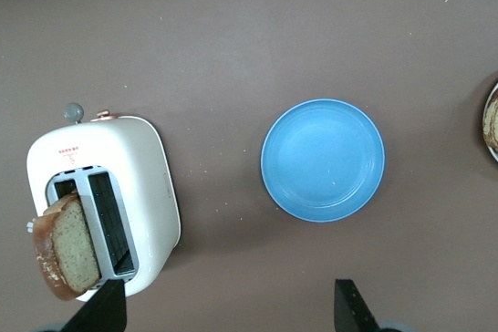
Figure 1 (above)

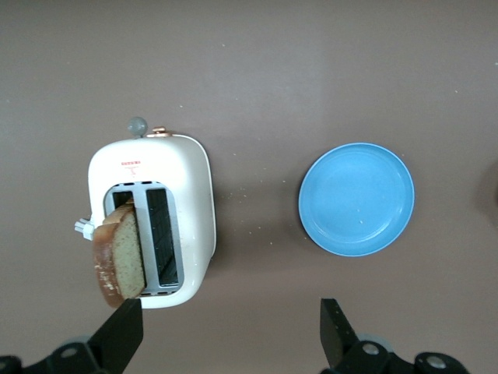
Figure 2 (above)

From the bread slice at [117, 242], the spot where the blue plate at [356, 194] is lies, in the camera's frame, 33 centimetres right, 5 centimetres up and 20 centimetres forward.
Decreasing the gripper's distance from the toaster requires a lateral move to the left.
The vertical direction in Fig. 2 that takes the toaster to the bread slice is down.
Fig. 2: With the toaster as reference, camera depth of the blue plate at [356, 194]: farther.
